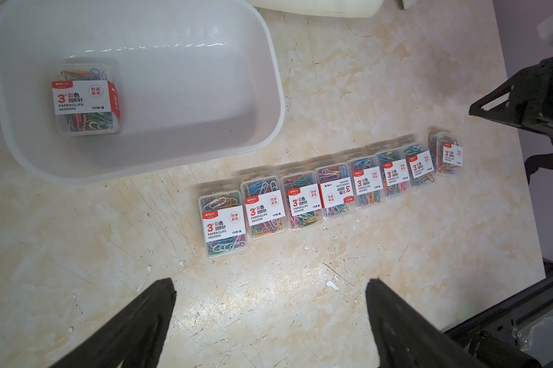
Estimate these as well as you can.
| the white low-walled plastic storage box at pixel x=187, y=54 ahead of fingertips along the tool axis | 24cm. |
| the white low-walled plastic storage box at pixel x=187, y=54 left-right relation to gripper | Left. |
